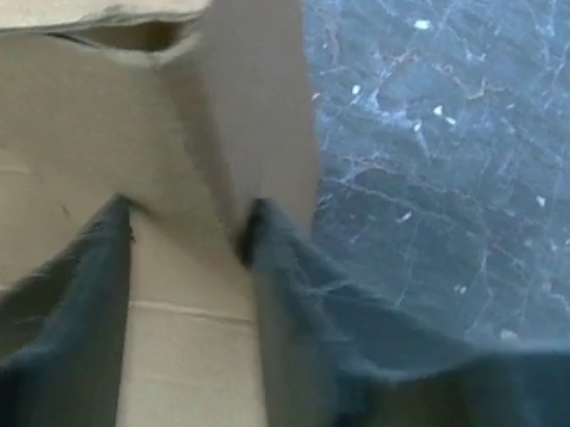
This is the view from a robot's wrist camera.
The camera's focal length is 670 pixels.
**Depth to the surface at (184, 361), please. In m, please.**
0.231 meters

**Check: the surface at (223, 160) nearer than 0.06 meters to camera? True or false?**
False

